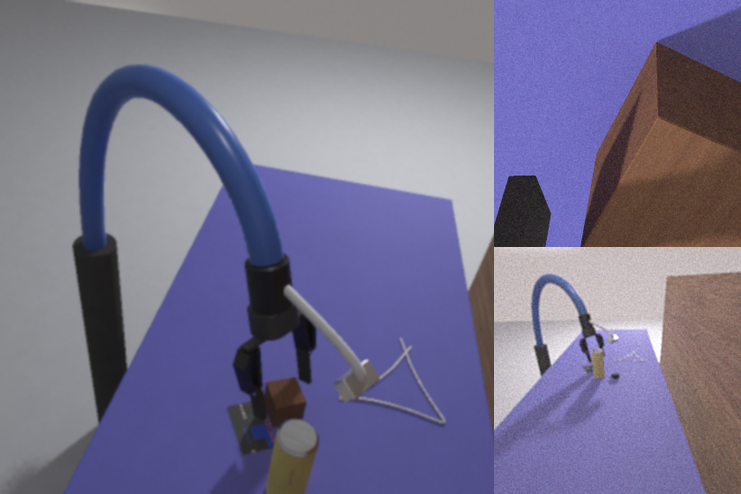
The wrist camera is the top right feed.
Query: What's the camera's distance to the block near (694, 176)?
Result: 4.8 in.
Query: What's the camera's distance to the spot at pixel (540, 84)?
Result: 6.5 in.
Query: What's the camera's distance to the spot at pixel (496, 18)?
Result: 6.1 in.
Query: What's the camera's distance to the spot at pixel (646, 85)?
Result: 5.6 in.
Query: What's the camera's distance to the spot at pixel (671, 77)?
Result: 5.4 in.
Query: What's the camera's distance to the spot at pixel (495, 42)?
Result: 6.2 in.
